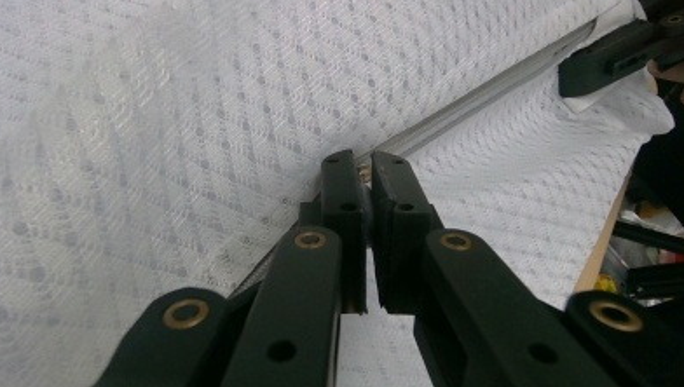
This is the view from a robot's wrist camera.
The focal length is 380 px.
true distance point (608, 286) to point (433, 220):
143.7 cm
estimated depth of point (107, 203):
10.1 cm
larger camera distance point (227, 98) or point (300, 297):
point (227, 98)
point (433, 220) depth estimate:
8.3 cm
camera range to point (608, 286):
121.6 cm
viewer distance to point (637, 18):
17.1 cm
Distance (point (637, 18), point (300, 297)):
20.1 cm
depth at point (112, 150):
10.2 cm
